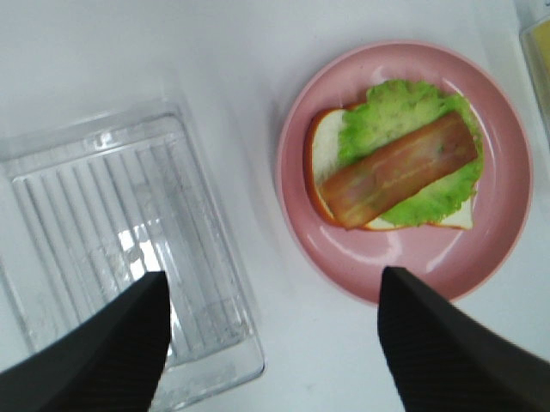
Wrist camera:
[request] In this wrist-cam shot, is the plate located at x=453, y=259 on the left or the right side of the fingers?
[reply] right
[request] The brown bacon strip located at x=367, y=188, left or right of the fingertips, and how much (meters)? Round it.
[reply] right: 0.07
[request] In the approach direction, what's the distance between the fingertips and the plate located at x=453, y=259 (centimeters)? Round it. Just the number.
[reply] 21
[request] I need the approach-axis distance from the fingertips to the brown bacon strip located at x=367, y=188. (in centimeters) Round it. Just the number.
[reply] 19
